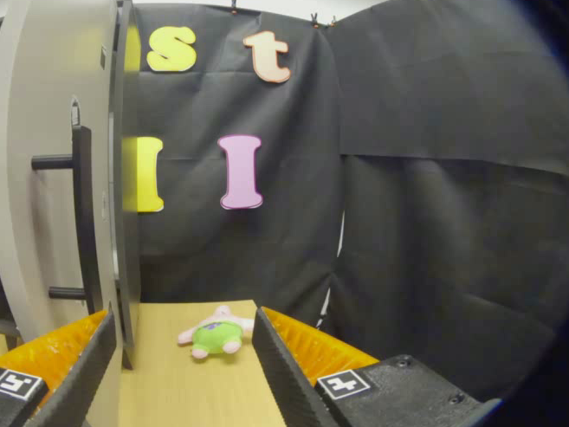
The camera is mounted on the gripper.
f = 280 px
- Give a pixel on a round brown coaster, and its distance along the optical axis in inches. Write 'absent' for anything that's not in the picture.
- absent
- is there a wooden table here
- yes
